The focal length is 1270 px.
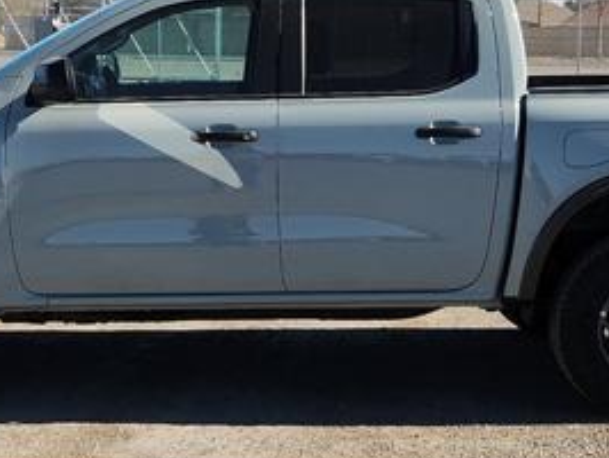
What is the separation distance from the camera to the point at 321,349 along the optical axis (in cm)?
692

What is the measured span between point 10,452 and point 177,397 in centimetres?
100

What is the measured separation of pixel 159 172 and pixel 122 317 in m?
0.70

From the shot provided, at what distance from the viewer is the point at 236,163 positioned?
5.50 meters

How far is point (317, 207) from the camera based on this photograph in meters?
5.54

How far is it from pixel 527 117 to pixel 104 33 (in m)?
1.89

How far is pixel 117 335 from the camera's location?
7222mm

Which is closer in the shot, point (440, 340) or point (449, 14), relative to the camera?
point (449, 14)

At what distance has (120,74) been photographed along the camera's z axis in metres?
5.60

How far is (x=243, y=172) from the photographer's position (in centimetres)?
550

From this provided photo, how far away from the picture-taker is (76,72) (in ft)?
18.2

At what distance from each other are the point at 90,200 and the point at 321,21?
130cm

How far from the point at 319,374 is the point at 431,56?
1745 millimetres

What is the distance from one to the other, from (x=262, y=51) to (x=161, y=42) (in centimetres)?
45

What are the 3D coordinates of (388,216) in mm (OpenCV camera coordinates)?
(365, -55, 5557)

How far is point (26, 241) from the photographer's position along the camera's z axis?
218 inches

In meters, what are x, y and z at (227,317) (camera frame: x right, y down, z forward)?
(-0.35, 0.40, 5.75)

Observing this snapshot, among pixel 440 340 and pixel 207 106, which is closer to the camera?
pixel 207 106

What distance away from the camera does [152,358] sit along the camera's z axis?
6711mm

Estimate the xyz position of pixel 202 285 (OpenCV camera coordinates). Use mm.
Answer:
(-451, 248, 5610)
